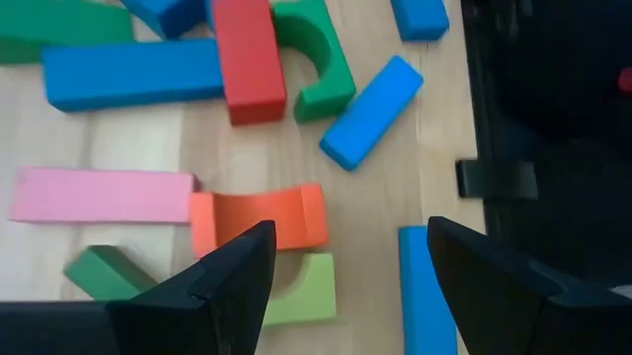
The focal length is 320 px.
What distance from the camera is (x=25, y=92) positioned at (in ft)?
0.524

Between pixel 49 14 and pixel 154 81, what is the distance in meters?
0.059

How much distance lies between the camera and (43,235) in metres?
0.150

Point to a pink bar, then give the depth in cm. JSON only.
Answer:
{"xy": [99, 193], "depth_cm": 14.5}

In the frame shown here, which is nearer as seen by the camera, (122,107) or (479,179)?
(122,107)

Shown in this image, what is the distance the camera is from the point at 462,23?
0.227 meters

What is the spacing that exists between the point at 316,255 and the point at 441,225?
6.7 cm

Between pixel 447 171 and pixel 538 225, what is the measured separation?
1.031ft

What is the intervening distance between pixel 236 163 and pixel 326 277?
0.078 meters

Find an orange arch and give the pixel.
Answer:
[259, 219]

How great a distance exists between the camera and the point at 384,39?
0.210 metres

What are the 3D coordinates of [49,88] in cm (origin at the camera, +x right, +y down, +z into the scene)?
(-12.7, -4.4, 15.0)

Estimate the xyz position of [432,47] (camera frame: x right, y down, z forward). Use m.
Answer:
(0.077, -0.091, 0.217)

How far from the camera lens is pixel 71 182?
14.3 centimetres

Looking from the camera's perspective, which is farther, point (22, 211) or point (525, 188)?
point (525, 188)

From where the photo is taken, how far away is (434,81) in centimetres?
21.2

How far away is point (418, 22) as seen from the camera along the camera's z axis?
0.666 feet

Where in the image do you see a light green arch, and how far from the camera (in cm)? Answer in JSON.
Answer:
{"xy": [303, 289], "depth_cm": 14.2}

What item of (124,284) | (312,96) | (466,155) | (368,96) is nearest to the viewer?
(124,284)

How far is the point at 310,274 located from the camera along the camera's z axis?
0.473 feet
